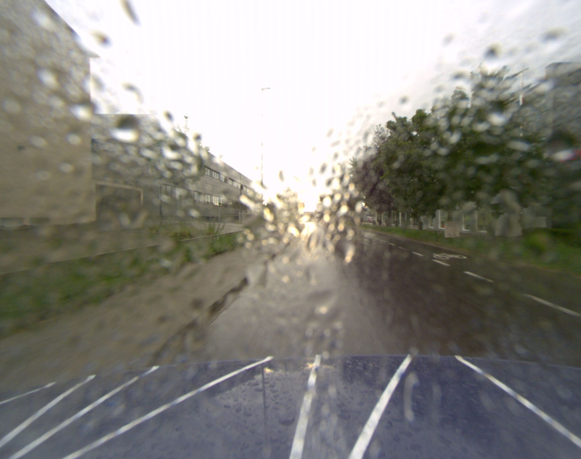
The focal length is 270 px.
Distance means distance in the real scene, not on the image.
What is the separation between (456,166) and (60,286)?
469 inches

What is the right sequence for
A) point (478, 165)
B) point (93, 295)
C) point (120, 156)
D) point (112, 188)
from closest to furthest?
point (93, 295)
point (478, 165)
point (112, 188)
point (120, 156)

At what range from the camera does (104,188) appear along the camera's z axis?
19.2m

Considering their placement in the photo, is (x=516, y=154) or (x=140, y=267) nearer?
(x=140, y=267)

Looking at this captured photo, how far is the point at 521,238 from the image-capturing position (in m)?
16.0

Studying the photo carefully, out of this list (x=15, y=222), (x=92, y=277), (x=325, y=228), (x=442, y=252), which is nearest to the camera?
(x=92, y=277)

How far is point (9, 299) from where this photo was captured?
4.24 meters

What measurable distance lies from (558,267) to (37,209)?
2133 cm

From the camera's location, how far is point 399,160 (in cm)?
1220

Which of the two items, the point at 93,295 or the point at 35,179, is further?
the point at 35,179

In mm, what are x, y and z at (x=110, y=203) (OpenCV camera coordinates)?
(-11950, -1828, 19760)

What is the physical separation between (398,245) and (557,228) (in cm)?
849

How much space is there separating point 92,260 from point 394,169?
483 inches

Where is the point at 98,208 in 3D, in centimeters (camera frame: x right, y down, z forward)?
(-1202, -138, 1879)

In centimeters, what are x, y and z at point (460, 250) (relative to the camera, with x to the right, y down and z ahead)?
(687, 85, 1026)

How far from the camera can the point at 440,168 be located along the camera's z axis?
417 inches

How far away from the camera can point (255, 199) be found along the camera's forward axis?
99.3ft

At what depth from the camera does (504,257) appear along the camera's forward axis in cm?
823

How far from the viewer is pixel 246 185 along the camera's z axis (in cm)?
6627

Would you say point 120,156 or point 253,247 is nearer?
point 253,247

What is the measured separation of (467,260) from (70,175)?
67.4 feet

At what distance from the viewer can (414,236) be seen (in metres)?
16.5

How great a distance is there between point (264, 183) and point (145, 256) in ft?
37.9
